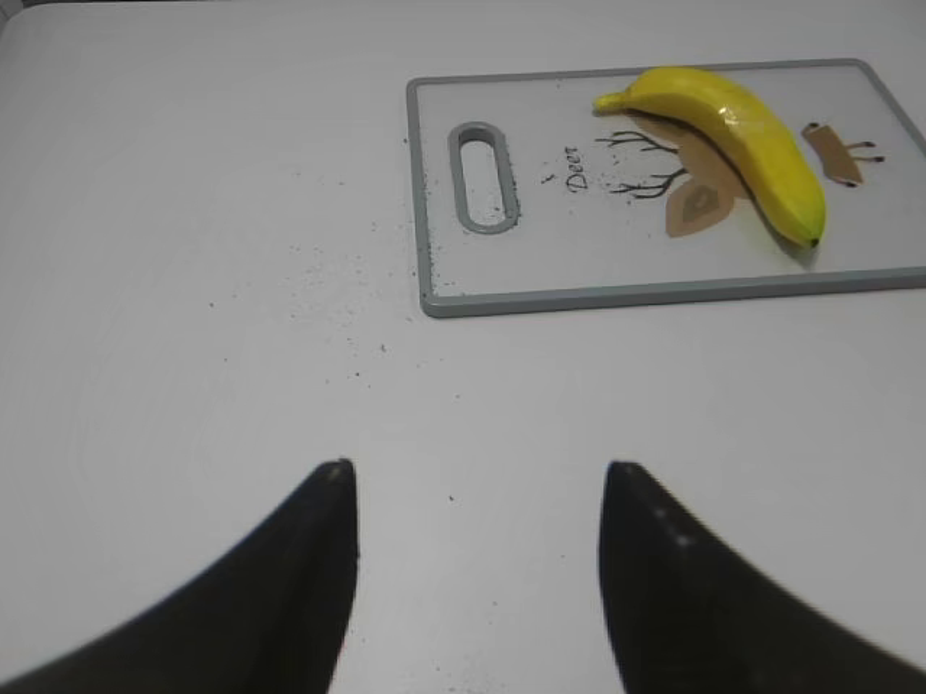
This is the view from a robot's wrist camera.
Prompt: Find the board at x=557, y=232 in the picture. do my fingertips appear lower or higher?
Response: lower

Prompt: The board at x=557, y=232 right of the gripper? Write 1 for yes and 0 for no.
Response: 1

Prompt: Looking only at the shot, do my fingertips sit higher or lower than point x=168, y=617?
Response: higher

